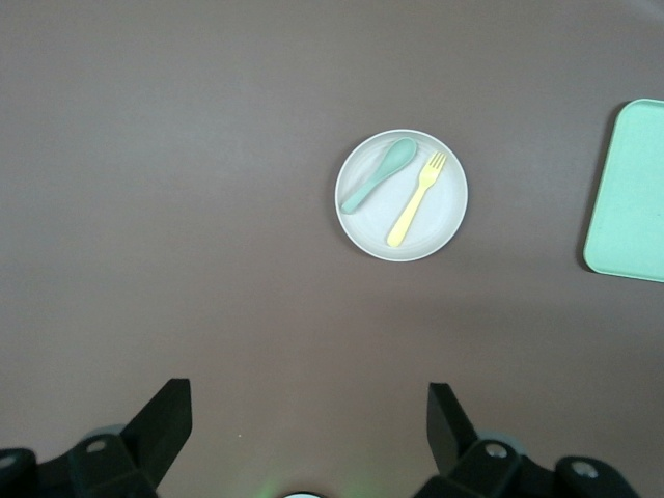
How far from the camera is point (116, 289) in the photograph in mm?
667

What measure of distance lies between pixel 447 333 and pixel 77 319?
0.623 meters

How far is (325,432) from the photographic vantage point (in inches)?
27.24

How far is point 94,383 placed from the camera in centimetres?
69.1

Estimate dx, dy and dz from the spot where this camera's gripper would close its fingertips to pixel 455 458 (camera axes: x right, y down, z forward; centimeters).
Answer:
(4.5, -0.3, -4.9)

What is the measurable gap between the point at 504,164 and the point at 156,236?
1.861 feet

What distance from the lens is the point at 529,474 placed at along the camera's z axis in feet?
0.332

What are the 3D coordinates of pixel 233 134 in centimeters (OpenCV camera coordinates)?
(-15.8, -18.6, 62.7)

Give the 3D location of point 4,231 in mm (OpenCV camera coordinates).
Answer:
(-545, -36, 658)

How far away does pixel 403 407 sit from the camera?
0.682m

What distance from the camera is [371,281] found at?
65.5 cm

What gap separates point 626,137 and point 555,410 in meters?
0.454

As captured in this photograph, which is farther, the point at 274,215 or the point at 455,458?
the point at 274,215

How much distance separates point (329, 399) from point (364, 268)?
0.771 ft

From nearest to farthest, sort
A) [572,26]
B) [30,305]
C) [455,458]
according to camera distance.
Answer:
[455,458]
[572,26]
[30,305]

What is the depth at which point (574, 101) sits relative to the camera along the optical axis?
60.7cm

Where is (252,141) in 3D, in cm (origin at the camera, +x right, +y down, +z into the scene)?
(-12.9, -17.5, 62.8)

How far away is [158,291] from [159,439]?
59.2 cm

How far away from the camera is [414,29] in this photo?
59.9 centimetres

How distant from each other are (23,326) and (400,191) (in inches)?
26.51

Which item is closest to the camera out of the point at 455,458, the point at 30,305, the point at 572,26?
the point at 455,458

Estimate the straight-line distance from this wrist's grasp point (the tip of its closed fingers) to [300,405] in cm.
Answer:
56.0

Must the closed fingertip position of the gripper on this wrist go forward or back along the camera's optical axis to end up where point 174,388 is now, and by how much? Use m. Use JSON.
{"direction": "back", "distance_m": 0.024}

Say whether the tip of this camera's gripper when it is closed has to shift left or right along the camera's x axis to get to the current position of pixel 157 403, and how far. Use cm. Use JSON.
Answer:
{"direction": "left", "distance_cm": 4.7}

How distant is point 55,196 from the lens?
0.648 m

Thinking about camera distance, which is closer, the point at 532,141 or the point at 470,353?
the point at 532,141

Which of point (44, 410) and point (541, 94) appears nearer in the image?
point (541, 94)
